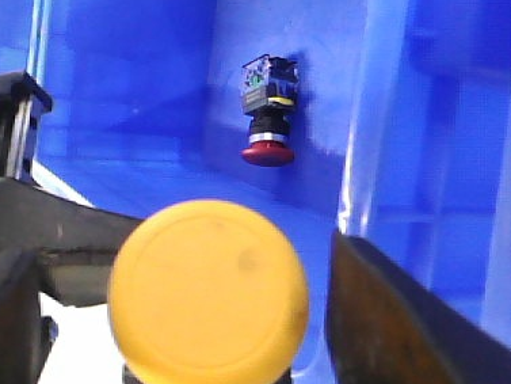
If you compare the yellow cap at pixel (208, 299) and the dark red button at pixel (266, 128), the one nearest the gripper jaws is the yellow cap.
